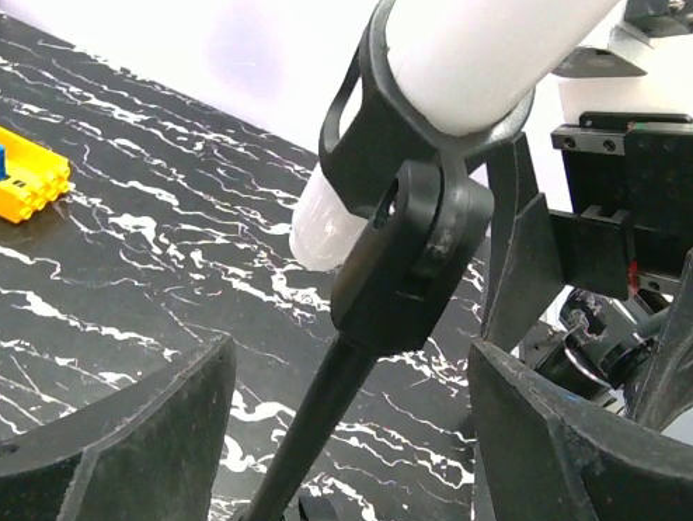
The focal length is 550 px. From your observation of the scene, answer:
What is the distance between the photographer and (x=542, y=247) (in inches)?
11.31

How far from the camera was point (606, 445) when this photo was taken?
0.245 feet

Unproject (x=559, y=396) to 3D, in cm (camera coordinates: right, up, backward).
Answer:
(3.9, -2.5, -9.9)

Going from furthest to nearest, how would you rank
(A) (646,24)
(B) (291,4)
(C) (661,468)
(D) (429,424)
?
(B) (291,4) > (D) (429,424) > (A) (646,24) > (C) (661,468)

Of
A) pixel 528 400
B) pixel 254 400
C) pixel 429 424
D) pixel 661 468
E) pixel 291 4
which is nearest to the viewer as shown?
pixel 661 468

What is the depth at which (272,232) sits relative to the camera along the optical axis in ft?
1.865

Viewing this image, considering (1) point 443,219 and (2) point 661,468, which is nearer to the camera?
(2) point 661,468

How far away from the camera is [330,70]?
0.677 meters

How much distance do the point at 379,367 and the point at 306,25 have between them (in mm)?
413

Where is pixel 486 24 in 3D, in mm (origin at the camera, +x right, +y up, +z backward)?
(25, 43, -101)

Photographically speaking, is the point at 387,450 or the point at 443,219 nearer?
the point at 443,219

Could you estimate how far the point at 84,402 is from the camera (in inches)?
14.32

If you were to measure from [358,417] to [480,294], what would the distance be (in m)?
0.250

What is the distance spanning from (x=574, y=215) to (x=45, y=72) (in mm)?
614

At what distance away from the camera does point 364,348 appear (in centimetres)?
11.9

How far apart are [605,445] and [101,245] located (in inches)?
18.47

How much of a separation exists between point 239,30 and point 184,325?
0.405 metres

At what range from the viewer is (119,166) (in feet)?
1.839

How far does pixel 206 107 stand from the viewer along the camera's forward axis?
70.7cm

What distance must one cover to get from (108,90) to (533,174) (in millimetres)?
560

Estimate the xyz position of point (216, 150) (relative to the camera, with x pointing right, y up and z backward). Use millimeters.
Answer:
(-149, 126, -643)

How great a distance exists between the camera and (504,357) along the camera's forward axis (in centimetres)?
12.4

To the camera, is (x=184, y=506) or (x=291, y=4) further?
(x=291, y=4)
